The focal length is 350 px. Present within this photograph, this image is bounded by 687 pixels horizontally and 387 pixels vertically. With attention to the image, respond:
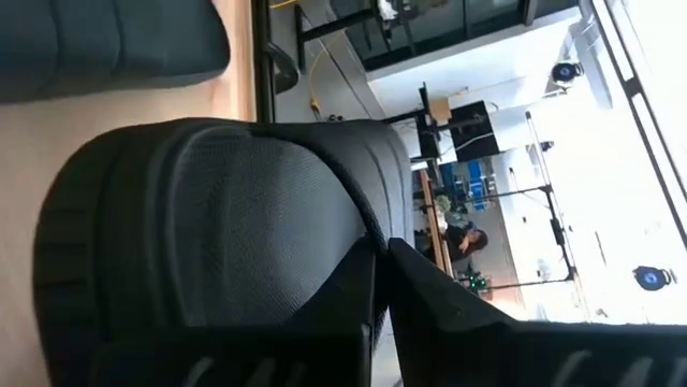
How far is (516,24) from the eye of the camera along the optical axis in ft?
16.574

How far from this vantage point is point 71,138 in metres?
0.171

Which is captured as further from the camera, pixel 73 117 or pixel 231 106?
pixel 231 106

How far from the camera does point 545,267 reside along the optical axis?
12.773ft

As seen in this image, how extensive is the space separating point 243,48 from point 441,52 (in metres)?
5.498

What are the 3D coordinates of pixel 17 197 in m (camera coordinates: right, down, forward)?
(-0.142, 0.001, 0.146)

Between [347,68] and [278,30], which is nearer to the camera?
[278,30]

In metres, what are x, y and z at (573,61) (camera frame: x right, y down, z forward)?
(3.120, -1.851, 4.827)

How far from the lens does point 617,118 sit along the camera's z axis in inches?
154.37

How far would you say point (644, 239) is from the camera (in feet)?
12.478

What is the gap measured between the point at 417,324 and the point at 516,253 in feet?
14.585

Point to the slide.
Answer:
(215, 215)

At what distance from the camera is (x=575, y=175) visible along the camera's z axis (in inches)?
169.16

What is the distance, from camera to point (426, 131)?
3.176 m

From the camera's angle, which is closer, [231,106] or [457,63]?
[231,106]

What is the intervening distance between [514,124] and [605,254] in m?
2.106

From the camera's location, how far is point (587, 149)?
4206mm

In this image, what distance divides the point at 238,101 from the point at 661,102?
3100 millimetres
